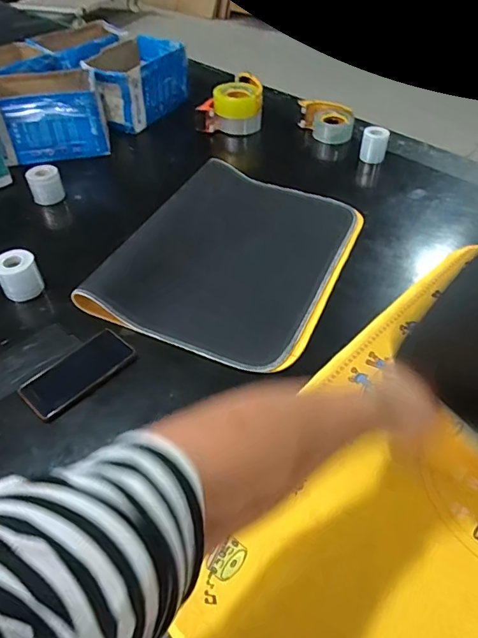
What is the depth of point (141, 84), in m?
1.234
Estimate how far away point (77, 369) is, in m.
0.698
